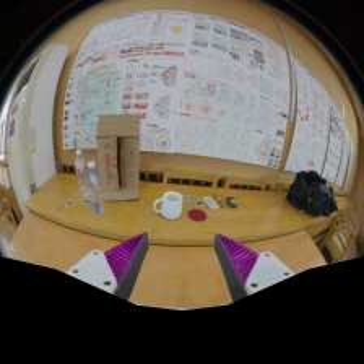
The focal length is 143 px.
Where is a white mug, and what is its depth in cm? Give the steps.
Pixel: (169, 205)
Edges: (168, 192), (168, 218)
Apparent size = 218 - 192 = 26 px
Physical size ≈ 11.1 cm
Distance from the camera = focal length × physical size / apparent size = 143 × 11.1 / 26 = 61.0 cm
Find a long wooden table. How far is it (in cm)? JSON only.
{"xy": [179, 228], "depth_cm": 55.5}
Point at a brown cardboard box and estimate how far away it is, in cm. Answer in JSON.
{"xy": [117, 155], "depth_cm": 68.3}
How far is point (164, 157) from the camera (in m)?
0.880
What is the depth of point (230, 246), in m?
0.119
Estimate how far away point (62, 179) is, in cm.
72.5
